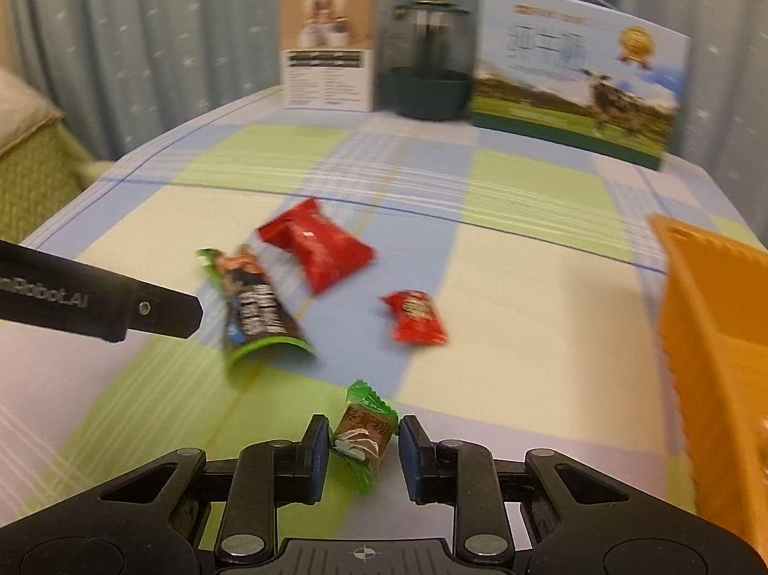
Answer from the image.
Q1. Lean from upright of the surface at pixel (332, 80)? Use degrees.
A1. 4

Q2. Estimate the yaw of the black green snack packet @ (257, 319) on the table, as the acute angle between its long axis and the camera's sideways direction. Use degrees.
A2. 57

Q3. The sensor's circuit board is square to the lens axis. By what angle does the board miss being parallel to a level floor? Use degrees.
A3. 50

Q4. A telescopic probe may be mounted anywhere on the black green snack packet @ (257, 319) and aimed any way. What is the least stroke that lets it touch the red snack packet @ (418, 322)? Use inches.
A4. 1.6

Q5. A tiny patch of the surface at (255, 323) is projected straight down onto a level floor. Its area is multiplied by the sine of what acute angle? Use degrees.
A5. 88

